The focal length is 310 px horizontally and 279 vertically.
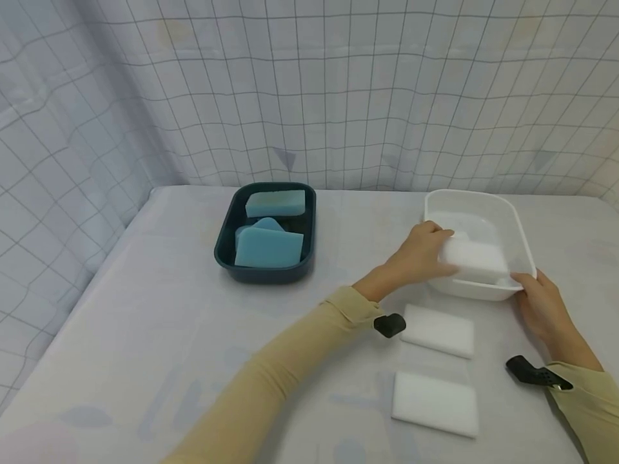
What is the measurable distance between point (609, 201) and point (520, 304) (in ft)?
1.379

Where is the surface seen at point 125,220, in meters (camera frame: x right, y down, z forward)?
(-0.376, -0.026, 0.647)

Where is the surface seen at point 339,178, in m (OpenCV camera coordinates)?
(0.074, -0.143, 0.743)

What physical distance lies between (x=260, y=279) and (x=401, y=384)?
273 mm

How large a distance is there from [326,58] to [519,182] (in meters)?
0.528

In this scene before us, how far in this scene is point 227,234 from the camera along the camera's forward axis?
535mm

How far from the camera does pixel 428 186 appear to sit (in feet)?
2.371

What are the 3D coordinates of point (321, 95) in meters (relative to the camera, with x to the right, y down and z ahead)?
(0.023, -0.287, 0.586)

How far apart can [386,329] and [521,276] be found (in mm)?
232

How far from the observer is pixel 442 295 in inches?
20.17

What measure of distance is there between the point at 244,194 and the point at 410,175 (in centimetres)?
38.4

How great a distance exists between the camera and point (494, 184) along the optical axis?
699mm

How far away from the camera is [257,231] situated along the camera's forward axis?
0.503 metres

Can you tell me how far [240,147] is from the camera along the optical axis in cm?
68.1

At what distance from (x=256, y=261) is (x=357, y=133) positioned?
1.237 feet

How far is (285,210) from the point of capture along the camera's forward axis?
548 millimetres

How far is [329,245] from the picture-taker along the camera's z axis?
59.7cm

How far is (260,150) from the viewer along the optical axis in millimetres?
687
